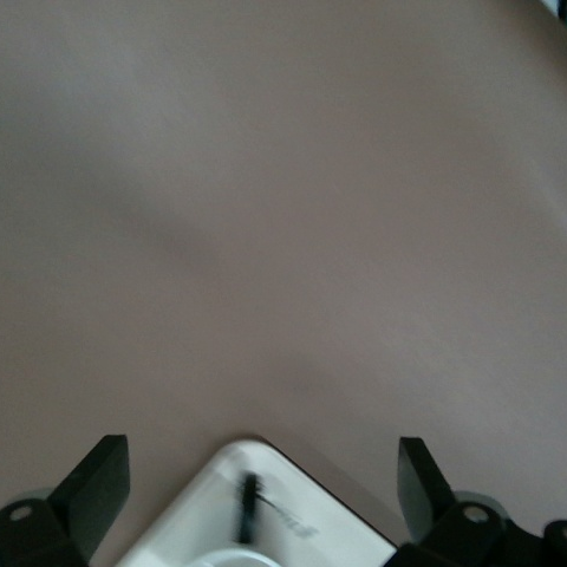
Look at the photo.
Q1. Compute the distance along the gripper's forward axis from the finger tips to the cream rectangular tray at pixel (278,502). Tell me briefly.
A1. Around 23.5 cm forward.

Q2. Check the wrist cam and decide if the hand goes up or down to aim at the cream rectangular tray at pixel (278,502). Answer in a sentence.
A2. Shift down.

